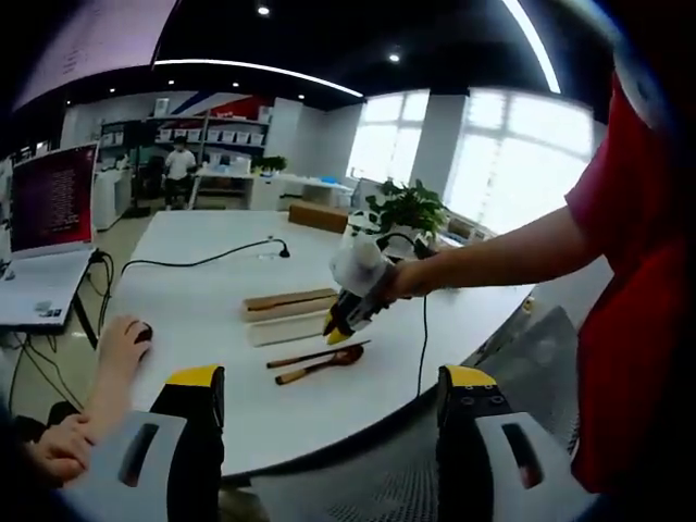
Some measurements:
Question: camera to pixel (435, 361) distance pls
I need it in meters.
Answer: 0.447 m, roughly.

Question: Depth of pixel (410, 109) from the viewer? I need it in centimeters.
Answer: The depth is 319.9 cm.

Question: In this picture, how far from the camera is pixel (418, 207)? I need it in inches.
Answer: The camera is 43.5 in from pixel (418, 207).

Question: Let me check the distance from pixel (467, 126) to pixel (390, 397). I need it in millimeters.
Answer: About 3316 mm, straight-line.

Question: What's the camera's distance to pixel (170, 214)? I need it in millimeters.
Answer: About 896 mm from the camera.

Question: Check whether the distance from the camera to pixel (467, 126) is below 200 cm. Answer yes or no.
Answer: No.

